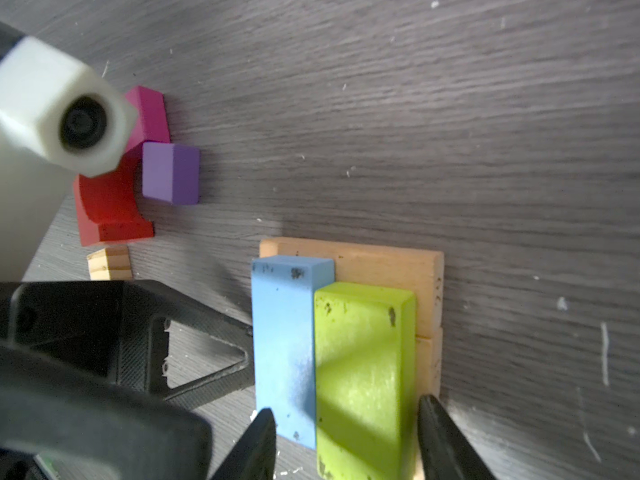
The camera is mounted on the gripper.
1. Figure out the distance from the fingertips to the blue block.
Roughly 43 mm.
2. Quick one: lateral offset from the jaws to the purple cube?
I'd say 90 mm left.
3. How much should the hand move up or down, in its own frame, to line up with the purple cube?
Shift 49 mm up to line up.
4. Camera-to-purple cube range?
Estimated at 155 mm.
